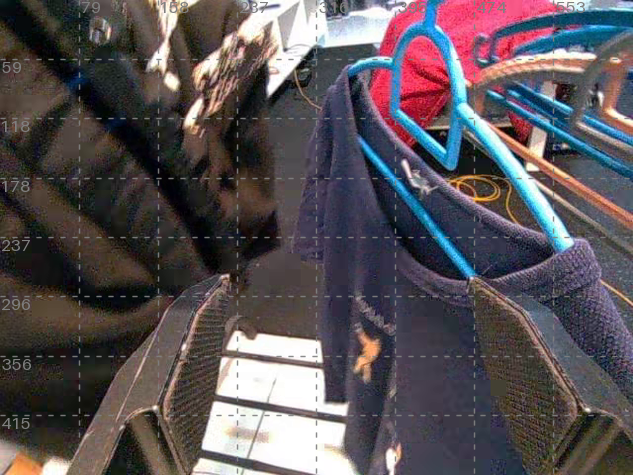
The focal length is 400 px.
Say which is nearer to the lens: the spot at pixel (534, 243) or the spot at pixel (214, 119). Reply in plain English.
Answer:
Should be the spot at pixel (534, 243).
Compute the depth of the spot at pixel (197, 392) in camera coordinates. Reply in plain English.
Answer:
The spot at pixel (197, 392) sits about 3.1 in away.
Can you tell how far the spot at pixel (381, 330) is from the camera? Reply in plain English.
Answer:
12.7 in or so.
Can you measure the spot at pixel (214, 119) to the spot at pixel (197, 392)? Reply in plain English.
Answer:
My estimate is 11.7 in.
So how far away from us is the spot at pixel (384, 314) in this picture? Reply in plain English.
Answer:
I'd say 12.0 in.
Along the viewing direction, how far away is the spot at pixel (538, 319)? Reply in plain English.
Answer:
About 3.3 in.
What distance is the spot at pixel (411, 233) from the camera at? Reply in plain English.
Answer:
It's roughly 9.6 in from the lens.
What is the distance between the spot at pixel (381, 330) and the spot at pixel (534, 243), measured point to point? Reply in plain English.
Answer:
Close to 7.1 in.
